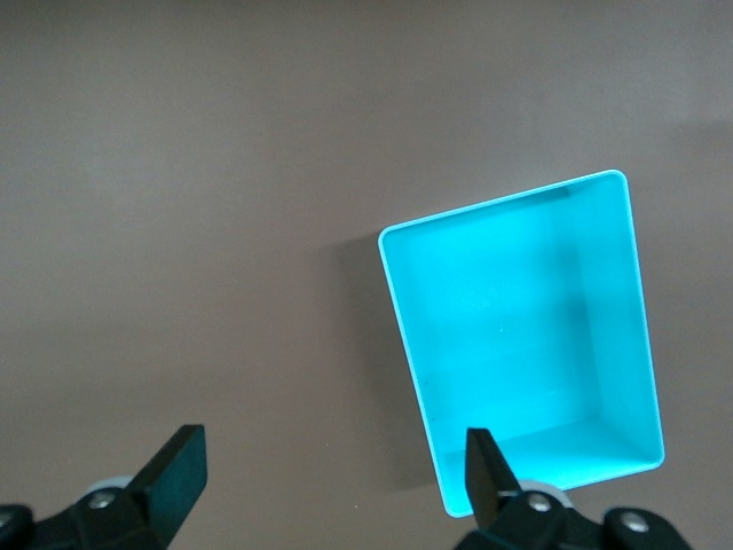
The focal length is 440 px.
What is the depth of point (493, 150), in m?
0.501
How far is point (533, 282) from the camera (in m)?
0.528
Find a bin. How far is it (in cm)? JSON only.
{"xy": [521, 332], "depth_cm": 53.9}
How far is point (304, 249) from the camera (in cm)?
51.4
